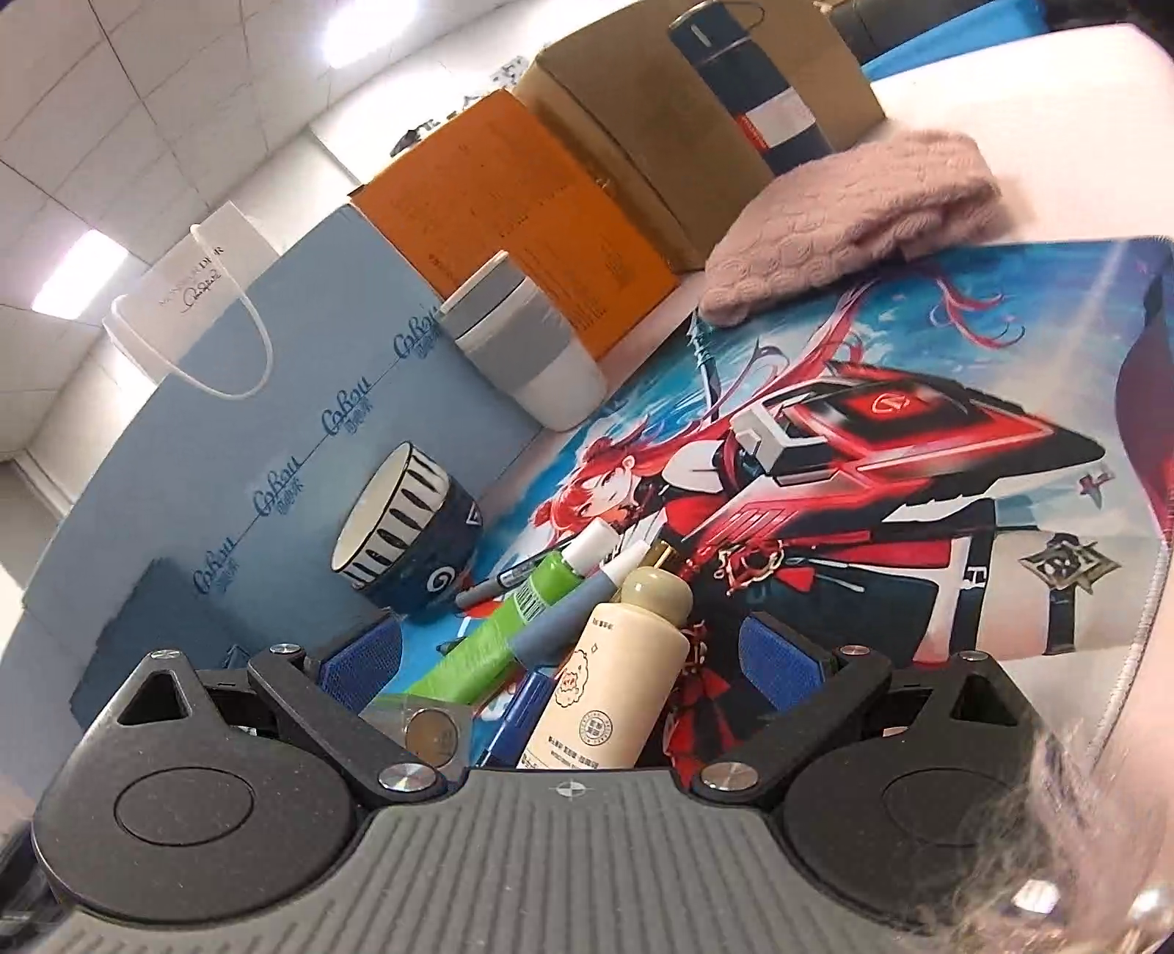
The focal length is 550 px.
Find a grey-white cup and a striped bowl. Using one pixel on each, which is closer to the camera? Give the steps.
Grey-white cup: pixel (529, 353), depth ~ 40.9 cm
Striped bowl: pixel (408, 544), depth ~ 34.4 cm
Comparison: 34.4 < 40.9
Closer: striped bowl
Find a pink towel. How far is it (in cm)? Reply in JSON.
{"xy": [844, 221], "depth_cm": 27.1}
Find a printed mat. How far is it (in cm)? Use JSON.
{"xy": [918, 456], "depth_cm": 18.0}
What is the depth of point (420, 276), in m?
0.434
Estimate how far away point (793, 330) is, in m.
0.312
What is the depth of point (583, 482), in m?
0.364
